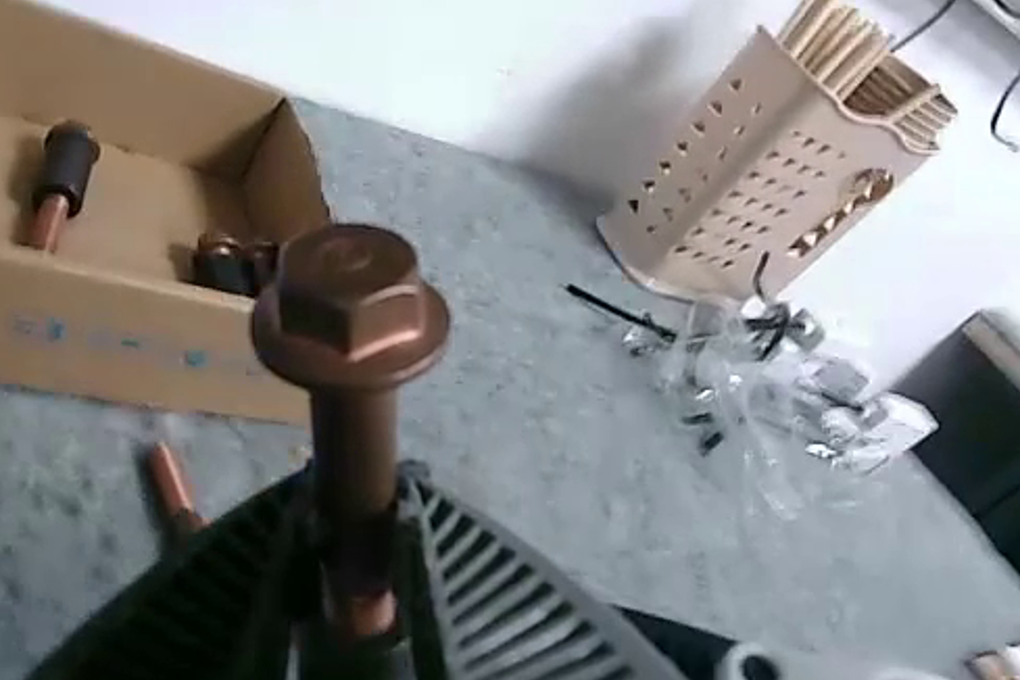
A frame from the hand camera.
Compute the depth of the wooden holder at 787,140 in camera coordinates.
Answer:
54.3 cm
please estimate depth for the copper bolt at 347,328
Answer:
9.3 cm
